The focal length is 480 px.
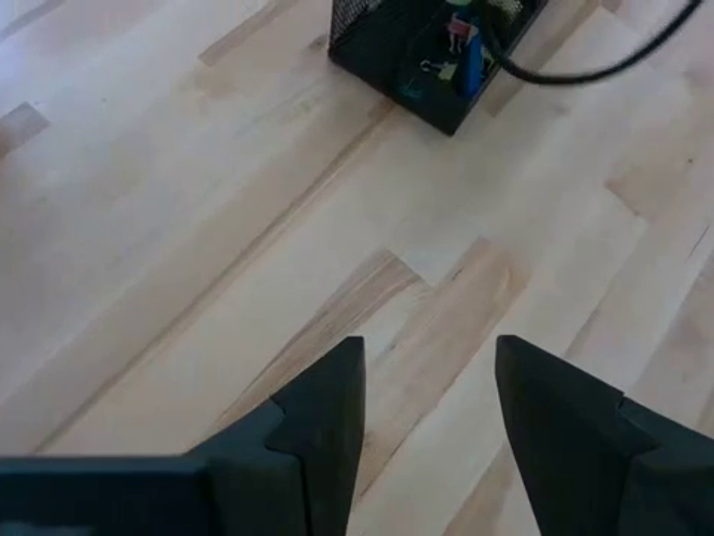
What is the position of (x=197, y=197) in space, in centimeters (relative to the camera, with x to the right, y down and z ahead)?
(-9.6, -4.3, 29.9)

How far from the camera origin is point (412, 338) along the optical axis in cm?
28.3

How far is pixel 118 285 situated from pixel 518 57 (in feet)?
1.036

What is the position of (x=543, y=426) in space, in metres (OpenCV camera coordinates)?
(0.031, 0.026, 0.078)

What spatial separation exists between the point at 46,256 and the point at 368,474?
0.216 meters

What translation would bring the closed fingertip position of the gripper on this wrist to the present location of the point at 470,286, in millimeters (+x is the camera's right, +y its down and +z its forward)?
(54, -8, 188)

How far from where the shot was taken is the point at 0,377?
259 mm

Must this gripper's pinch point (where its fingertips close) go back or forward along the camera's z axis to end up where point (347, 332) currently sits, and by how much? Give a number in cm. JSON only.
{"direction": "forward", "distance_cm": 17.3}

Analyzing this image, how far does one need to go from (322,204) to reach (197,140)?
3.49 inches

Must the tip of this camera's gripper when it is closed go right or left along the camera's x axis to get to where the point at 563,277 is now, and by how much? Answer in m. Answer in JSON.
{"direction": "right", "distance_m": 0.117}

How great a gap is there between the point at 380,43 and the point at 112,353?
0.855 feet

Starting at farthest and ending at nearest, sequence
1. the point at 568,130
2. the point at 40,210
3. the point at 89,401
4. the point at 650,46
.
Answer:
the point at 650,46 > the point at 568,130 > the point at 40,210 > the point at 89,401

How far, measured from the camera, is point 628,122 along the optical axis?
34.8 cm

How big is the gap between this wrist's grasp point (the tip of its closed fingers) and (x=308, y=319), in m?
0.179

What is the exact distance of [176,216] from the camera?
0.294 meters

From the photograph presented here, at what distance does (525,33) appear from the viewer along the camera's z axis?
1.193ft

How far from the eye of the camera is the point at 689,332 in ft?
0.984

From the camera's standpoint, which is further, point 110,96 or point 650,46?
point 650,46

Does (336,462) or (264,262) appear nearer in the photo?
(336,462)

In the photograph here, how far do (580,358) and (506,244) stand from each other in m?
0.084

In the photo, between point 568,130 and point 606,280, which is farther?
point 568,130

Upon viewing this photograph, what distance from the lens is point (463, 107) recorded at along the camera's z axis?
1.073 ft

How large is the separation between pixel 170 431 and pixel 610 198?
314 mm

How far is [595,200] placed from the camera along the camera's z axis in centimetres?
32.5

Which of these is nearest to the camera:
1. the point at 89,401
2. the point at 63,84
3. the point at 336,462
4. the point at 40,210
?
the point at 336,462

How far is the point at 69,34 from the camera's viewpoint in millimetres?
325

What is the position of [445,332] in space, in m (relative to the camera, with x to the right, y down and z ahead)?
(0.053, 0.039, 0.286)
